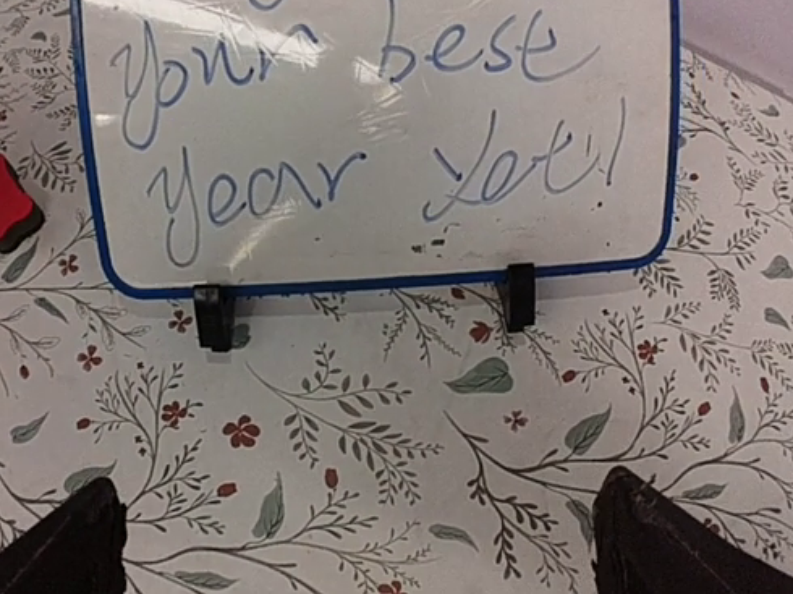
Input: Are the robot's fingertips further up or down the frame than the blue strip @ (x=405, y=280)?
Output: Down
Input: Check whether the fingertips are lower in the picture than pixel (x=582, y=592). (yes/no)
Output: No
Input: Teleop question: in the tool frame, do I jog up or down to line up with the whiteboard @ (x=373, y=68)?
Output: Up
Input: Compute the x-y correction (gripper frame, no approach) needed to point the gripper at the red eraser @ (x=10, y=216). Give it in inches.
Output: 8.2 in to the left; 1.2 in down
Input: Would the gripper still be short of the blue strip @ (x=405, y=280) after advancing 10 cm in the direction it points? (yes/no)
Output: Yes
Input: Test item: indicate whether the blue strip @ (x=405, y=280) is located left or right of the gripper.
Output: Right
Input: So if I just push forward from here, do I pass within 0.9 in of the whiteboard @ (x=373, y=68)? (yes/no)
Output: No
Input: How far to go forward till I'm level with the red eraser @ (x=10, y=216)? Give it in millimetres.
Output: Approx. 207 mm
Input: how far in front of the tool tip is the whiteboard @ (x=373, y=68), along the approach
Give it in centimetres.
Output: Approx. 18.4 cm
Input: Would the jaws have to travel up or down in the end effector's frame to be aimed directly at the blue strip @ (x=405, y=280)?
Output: Down
